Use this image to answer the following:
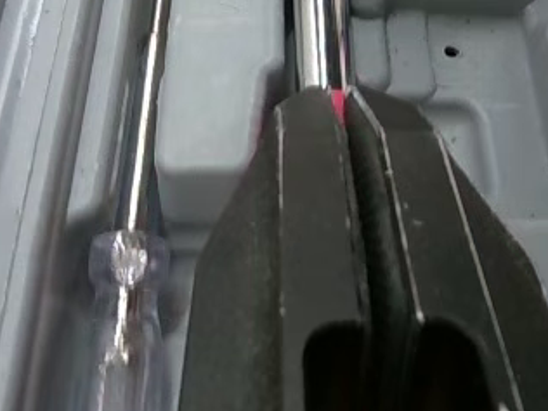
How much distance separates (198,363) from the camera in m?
0.06

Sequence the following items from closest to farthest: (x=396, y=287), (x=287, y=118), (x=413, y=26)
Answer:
1. (x=396, y=287)
2. (x=287, y=118)
3. (x=413, y=26)

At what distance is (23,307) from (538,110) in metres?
0.09

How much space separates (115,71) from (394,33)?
4.9cm

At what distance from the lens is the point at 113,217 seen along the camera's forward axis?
0.10 meters

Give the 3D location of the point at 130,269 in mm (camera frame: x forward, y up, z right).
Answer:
(97, -9, -20)

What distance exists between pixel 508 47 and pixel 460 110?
0.02m

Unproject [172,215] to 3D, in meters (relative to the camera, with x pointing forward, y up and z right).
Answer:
(0.103, -0.001, -0.015)

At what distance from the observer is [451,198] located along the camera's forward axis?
6.7 cm

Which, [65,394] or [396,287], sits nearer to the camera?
[396,287]

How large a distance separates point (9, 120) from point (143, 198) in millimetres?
22

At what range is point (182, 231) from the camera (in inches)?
4.14

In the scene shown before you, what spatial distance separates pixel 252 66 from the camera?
0.10 metres

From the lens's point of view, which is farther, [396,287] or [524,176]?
[524,176]

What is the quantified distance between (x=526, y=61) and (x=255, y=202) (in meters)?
0.07

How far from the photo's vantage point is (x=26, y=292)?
8.9 centimetres

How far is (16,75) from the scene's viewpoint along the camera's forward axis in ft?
0.34

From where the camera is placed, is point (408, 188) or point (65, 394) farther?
point (65, 394)

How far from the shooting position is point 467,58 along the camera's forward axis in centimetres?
11.9

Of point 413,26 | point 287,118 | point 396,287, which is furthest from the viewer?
point 413,26

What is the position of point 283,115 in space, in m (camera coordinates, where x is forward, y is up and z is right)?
(0.085, 0.011, 0.001)

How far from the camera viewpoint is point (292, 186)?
67 millimetres
